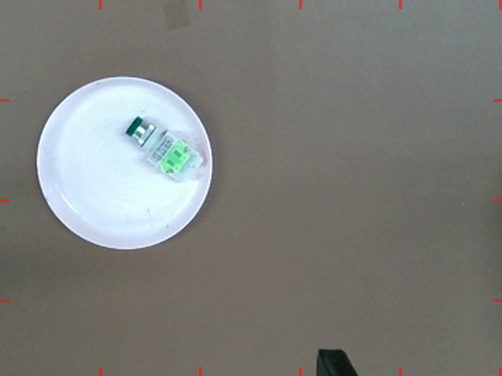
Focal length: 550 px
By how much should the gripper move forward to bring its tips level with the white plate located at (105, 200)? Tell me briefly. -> Something like 0.424m.
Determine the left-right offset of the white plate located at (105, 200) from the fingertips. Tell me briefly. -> 0.086m left or so.
